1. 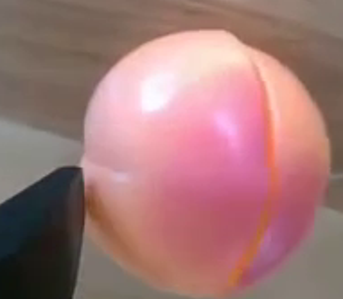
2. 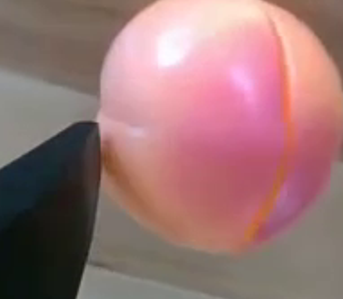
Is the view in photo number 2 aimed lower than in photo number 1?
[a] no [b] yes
b
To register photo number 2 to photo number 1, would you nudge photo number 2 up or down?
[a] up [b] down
b
